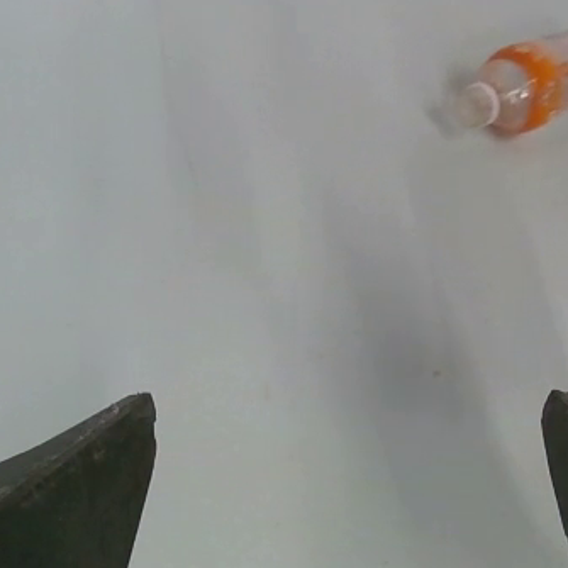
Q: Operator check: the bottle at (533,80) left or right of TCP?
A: right
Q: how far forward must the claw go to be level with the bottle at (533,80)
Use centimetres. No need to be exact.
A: 37
